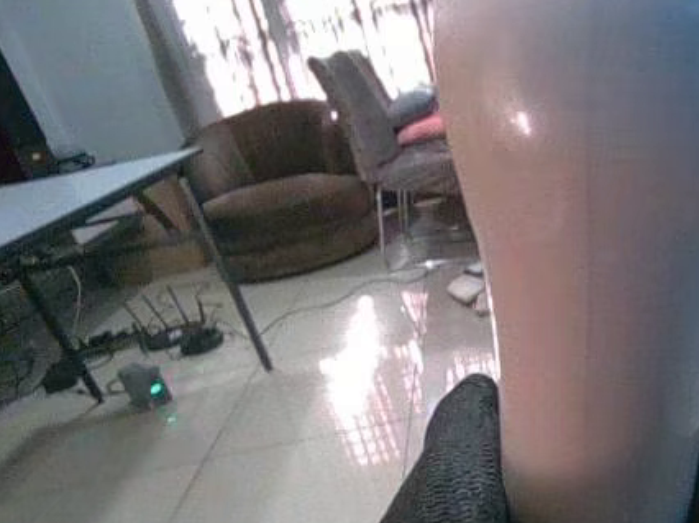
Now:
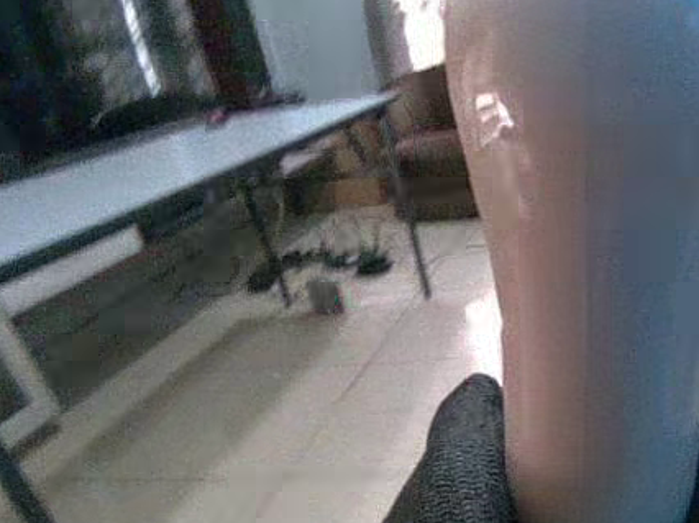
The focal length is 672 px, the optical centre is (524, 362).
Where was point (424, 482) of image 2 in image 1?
on the gripper
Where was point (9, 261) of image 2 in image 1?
out of view
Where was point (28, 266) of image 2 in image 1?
out of view
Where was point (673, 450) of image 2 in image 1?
on the gripper
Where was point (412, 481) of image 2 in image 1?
on the gripper
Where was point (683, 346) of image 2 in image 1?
on the gripper
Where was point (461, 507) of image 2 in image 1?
on the gripper
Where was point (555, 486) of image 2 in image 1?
on the gripper
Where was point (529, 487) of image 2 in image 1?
on the gripper
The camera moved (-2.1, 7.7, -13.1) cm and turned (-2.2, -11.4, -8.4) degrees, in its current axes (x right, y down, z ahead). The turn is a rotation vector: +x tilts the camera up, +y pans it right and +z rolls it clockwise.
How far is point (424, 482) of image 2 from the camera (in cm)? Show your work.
In image 1: it moves with the camera, so can't triangulate
Depth ≈ 6.7 cm
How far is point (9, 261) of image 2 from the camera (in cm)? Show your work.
In image 1: out of view, so can't triangulate
Depth ≈ 80.9 cm
